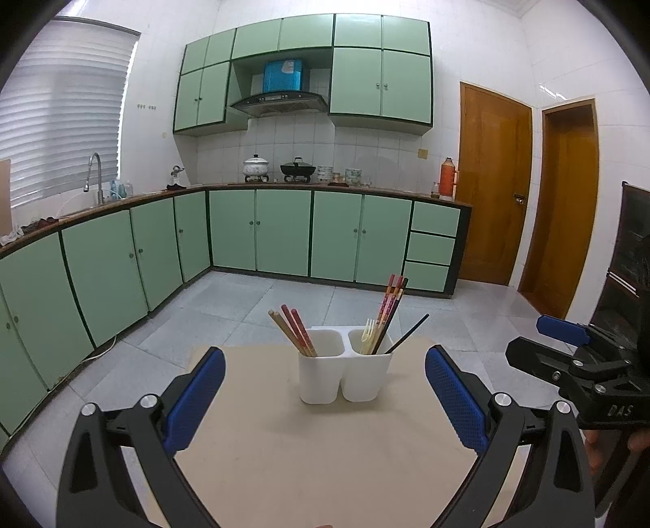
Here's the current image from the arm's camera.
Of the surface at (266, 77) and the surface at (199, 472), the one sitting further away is the surface at (266, 77).
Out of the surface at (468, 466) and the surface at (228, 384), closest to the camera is the surface at (468, 466).
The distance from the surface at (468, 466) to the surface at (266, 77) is 2.55 meters.
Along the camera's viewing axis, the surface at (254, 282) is 2.00 meters out.
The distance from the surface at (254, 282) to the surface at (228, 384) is 1.64 meters.
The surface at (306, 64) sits 1.64 meters from the camera.
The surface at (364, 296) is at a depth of 1.88 meters.
